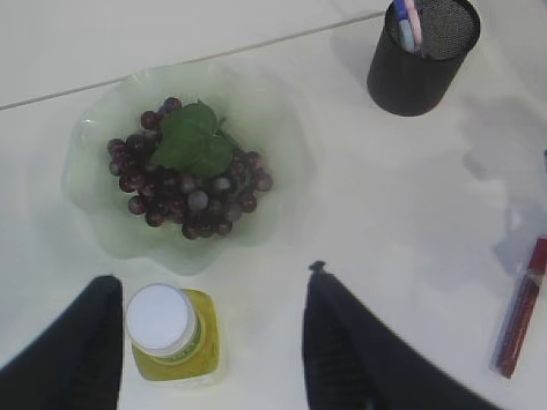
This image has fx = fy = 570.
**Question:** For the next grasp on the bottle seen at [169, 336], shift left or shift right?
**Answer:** left

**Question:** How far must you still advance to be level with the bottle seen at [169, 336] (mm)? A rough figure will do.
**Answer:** 170

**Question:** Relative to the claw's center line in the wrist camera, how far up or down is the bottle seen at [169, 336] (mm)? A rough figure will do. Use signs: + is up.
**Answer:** -137

